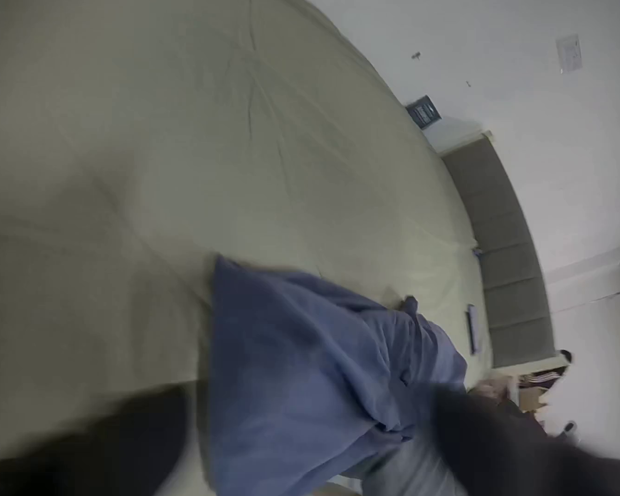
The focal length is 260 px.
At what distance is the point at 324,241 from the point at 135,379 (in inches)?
7.66

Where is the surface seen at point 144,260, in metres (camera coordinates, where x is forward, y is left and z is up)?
(0.117, 0.084, -0.005)

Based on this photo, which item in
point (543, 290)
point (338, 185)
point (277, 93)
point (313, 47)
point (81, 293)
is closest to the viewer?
point (81, 293)

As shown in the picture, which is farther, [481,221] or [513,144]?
[513,144]

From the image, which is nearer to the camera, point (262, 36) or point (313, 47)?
point (262, 36)

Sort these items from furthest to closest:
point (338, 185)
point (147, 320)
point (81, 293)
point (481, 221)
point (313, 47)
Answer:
1. point (481, 221)
2. point (313, 47)
3. point (338, 185)
4. point (147, 320)
5. point (81, 293)

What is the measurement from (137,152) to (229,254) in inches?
3.37

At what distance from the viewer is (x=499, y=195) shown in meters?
0.99

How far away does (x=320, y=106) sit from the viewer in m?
0.33

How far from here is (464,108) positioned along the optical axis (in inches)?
43.06

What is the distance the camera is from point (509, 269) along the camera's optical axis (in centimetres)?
88.3

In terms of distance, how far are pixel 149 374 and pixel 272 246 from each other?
122 millimetres

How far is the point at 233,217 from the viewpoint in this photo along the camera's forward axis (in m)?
0.17

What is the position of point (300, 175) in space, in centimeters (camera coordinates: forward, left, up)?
(24.9, 0.9, 7.1)

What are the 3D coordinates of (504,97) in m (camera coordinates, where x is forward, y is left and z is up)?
(0.973, -0.992, 0.799)

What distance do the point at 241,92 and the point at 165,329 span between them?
20.9 centimetres

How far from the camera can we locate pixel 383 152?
0.50 m

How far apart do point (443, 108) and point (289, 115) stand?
4.095 feet

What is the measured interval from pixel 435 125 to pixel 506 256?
2.578 ft

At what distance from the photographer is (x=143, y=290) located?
11.3cm

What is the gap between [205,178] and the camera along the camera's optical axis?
0.16 m

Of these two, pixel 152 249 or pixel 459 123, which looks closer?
pixel 152 249

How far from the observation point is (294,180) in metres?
0.24
